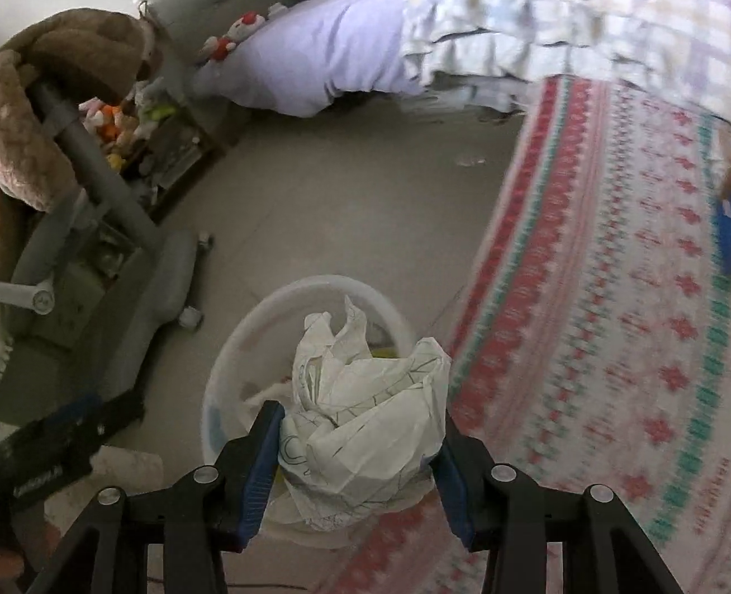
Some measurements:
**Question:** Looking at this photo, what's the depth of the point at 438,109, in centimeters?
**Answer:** approximately 74.7 cm

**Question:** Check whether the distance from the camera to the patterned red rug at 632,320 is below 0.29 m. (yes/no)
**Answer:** yes

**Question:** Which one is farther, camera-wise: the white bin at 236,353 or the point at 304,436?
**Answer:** the white bin at 236,353

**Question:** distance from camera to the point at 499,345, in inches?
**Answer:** approximately 6.5 in

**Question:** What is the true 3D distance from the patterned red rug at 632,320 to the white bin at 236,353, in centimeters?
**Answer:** approximately 28.4 cm

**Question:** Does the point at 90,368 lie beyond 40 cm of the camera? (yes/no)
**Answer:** yes

